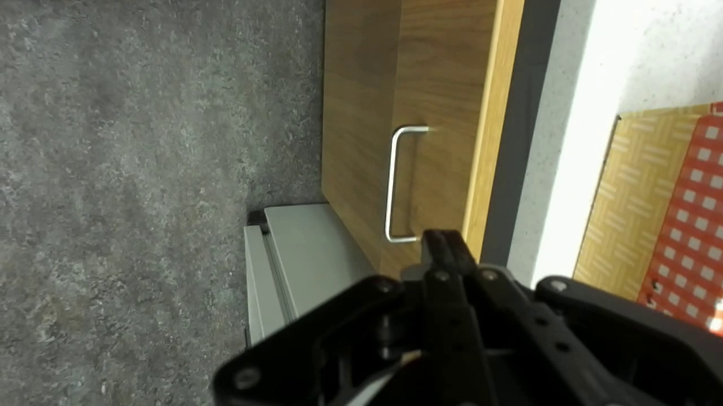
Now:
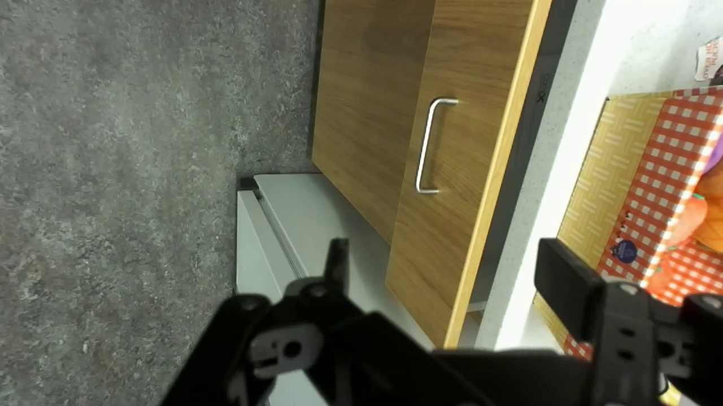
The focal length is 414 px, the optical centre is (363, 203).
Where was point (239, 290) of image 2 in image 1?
[250, 329]
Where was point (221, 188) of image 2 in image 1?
[232, 223]
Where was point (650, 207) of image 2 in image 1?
[687, 278]
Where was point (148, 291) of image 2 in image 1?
[163, 331]
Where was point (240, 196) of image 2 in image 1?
[246, 232]
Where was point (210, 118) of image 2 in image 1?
[216, 152]
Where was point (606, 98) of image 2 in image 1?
[617, 116]
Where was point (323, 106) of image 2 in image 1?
[328, 133]
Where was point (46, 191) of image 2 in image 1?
[57, 233]
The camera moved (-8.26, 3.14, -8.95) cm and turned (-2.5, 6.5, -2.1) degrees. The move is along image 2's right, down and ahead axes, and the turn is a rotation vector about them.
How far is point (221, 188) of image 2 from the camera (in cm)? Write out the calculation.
In image 1: (232, 223)
Lens distortion: small
Corrected for the turn = (232, 223) rotated by (2.5, -6.5, 2.1) degrees = (178, 199)
Parallax in x = 178 - 221 = -43 px
Pixels from centre = 178 - 363 = -185 px
Depth = (focal length × move right - pixels from centre × move ahead) / parallax = (414 × (-8.26) - (-185) × (-8.95)) / (-43) = (-3419.64 - 1655.75) / (-43) = -5075.39 / (-43) = 118.0 cm
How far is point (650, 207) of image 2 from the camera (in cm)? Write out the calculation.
In image 1: (687, 278)
Lens distortion: small
Corrected for the turn = (687, 278) rotated by (2.5, -6.5, 2.1) degrees = (613, 265)
Parallax in y = 265 - 207 = 58 px
Pixels from centre = 265 - 203 = 62 px
Depth = (focal length × move down - pixels from centre × move ahead) / parallax = (414 × 3.14 - 62 × (-8.95)) / 58 = (1299.96 - (-554.9)) / 58 = 1854.86 / 58 = 32.0 cm
